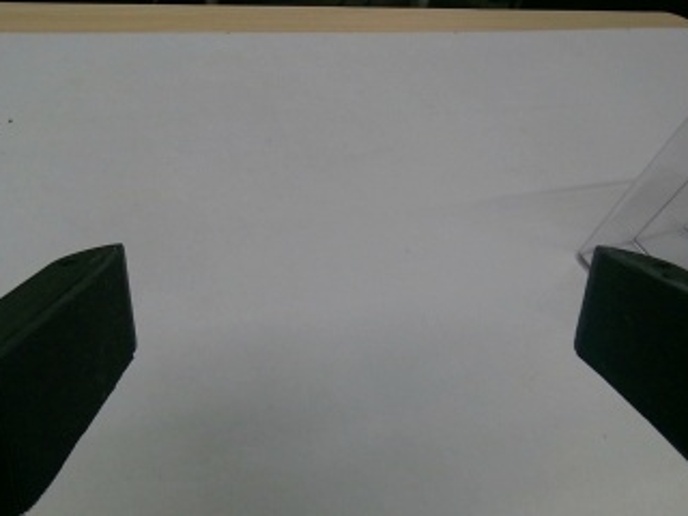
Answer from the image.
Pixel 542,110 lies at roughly 34.8 cm from the camera.
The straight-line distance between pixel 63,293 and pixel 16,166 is 20.5 cm.
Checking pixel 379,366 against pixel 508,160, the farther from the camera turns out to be pixel 508,160.
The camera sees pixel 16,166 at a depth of 22.4 cm.
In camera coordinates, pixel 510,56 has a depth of 39.9 cm.
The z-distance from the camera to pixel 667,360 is 8.0 cm.
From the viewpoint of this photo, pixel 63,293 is 6.8 cm away.
